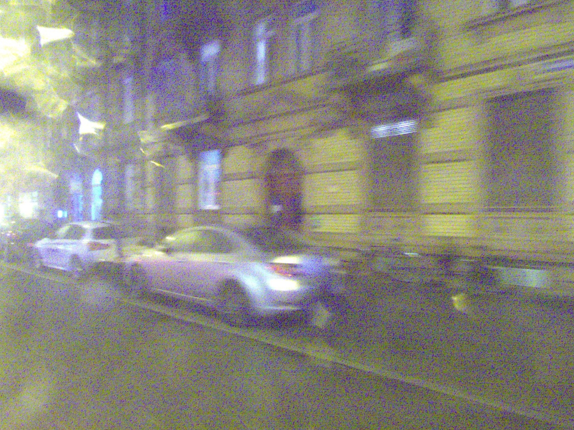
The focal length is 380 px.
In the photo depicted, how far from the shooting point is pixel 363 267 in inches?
354

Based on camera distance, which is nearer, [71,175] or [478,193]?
[478,193]

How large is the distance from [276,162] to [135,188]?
728 cm

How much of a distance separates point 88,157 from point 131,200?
4.03 meters

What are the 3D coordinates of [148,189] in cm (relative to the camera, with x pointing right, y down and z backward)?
(-563, -103, -1510)

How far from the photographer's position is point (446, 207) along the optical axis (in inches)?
321

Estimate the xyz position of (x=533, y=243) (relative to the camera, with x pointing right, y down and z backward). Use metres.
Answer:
(4.49, 0.52, -7.29)

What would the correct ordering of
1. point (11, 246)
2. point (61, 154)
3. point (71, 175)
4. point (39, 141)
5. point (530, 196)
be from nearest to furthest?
point (530, 196), point (11, 246), point (61, 154), point (71, 175), point (39, 141)

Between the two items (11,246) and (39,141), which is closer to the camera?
(11,246)

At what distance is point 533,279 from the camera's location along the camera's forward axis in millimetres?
7259

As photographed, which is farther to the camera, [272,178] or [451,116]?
[272,178]

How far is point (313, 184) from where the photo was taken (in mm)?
10228

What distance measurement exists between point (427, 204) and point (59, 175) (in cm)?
2007

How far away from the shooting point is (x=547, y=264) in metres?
7.15

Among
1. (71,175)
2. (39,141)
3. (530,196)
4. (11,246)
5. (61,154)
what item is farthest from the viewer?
(39,141)

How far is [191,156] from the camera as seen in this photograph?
1338 cm

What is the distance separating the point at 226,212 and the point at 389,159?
18.0 feet

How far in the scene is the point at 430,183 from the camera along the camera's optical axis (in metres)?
8.38

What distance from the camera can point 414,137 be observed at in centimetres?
872

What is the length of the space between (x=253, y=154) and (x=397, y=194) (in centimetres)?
456

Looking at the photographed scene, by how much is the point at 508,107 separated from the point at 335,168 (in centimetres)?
382

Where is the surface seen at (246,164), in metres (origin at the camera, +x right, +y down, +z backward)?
(-1.26, -1.52, -11.75)

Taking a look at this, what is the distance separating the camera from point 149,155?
591 inches
